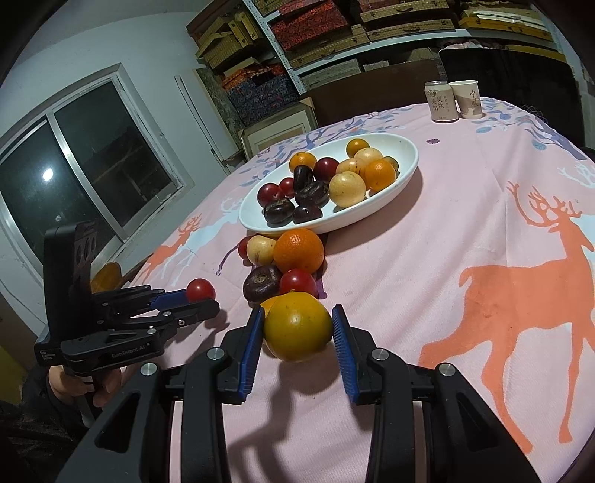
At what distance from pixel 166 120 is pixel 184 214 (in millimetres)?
683

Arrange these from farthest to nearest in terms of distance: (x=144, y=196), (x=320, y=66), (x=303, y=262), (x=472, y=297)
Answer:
(x=144, y=196) > (x=320, y=66) > (x=303, y=262) > (x=472, y=297)

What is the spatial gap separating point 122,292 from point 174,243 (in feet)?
0.92

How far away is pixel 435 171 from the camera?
24.1 cm

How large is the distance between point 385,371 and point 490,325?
0.10 metres

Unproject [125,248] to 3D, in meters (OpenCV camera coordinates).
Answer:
(-0.984, -0.030, 1.024)

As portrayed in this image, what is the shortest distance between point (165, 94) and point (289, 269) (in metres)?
1.71

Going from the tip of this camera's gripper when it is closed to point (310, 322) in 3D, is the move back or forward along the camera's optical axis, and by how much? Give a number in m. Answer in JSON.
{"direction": "back", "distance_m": 0.025}

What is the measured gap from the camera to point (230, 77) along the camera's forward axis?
4.465 feet

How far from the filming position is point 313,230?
212 mm

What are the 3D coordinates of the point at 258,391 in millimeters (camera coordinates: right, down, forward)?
(-28, 96, 136)

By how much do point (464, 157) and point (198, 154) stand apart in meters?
1.60

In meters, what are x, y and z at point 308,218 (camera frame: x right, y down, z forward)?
(0.009, -0.036, 0.233)

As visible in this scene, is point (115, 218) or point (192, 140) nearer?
point (115, 218)

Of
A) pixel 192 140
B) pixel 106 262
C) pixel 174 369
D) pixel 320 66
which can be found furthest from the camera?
pixel 192 140

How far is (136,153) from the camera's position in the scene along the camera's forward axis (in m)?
1.13

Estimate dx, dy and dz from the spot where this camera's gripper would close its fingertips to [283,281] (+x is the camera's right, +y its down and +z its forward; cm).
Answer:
(-1.3, -1.4, 5.2)

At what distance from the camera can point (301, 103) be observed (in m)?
1.25

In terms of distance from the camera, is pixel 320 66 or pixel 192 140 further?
pixel 192 140

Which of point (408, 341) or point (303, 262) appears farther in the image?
point (303, 262)

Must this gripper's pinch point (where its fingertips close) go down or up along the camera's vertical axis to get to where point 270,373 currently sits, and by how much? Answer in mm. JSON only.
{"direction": "down", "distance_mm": 49}

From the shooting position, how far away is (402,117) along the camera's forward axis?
1.477 ft

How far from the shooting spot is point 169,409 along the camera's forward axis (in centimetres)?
5.6

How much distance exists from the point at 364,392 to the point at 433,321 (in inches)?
3.12

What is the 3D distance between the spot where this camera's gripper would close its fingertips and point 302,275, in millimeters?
51

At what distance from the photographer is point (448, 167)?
0.767 feet

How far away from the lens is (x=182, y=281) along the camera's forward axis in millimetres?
306
